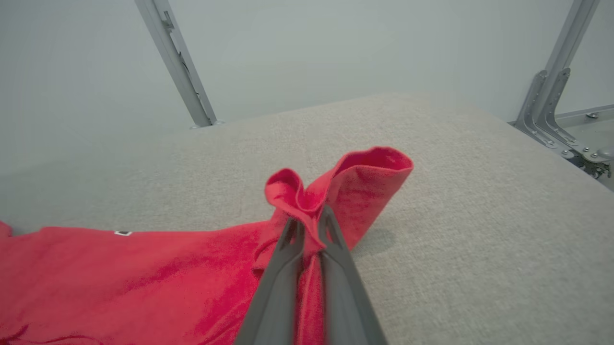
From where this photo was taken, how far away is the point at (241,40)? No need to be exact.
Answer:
~55 centimeters
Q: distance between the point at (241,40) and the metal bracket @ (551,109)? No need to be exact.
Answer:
~94 centimeters
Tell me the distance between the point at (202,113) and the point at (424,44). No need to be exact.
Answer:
~62 centimeters
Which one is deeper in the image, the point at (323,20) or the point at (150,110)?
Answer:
the point at (150,110)
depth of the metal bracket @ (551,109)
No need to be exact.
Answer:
~70 centimeters
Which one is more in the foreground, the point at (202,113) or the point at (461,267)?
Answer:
the point at (461,267)
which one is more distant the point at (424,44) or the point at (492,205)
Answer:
the point at (424,44)
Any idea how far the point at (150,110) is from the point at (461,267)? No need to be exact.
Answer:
~76 centimeters
